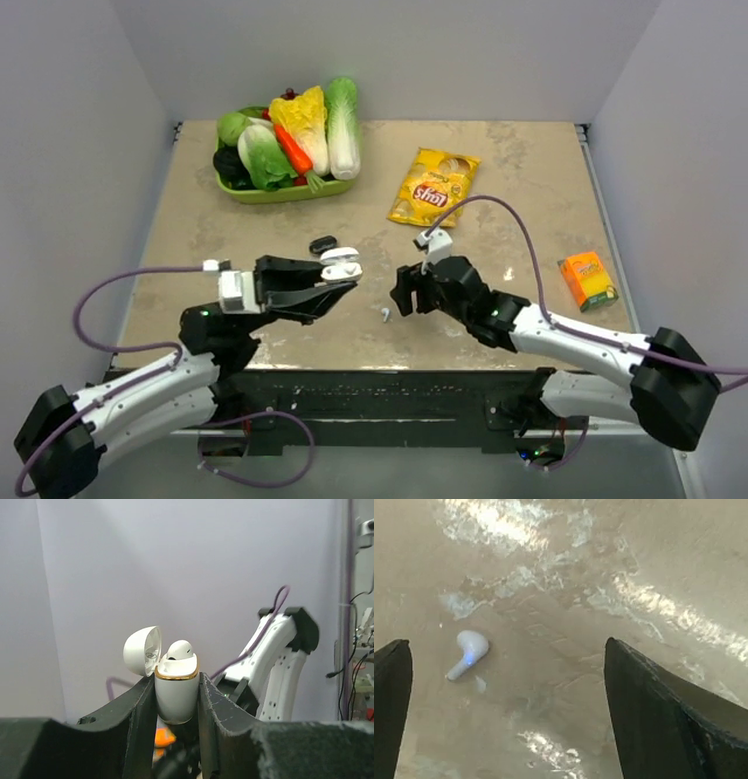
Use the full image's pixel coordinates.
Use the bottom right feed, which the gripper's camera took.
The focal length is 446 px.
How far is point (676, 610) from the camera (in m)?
0.23
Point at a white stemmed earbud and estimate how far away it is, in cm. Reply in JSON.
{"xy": [468, 652], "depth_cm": 24.3}
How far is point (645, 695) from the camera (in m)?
0.10
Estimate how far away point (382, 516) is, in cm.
27.8
